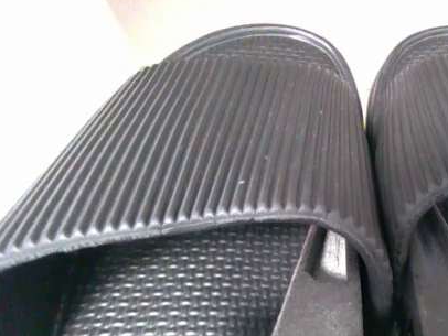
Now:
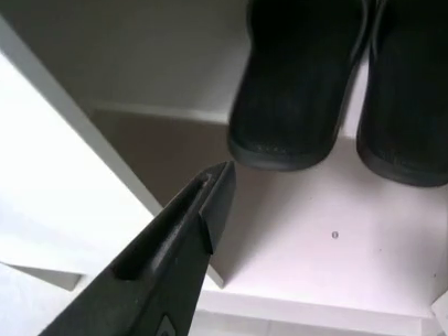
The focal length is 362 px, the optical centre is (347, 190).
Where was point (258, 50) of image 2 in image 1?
moved
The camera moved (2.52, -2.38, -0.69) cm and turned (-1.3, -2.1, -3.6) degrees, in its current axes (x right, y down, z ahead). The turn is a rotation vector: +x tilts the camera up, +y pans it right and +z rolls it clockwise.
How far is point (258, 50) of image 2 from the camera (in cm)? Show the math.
Same point in image 1: it moved, so can't triangulate
Depth by eye ≈ 22.3 cm
